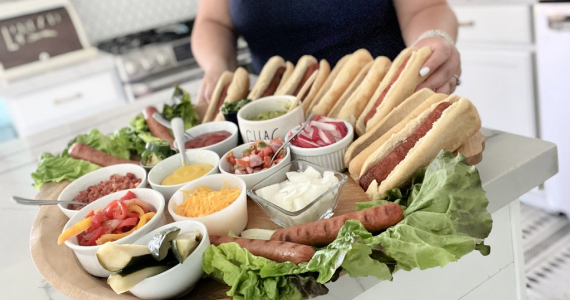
The distance between the camera and the bowl of sliced pepper and tomato located at column 112, row 225 comes out to 79.9 centimetres.
The real-world length of the hot dog bun located at column 423, row 148 comes to approximately 14.0 centimetres.
The estimated depth of the hot dog bun located at column 423, row 148 from the camera is 79.0 centimetres.
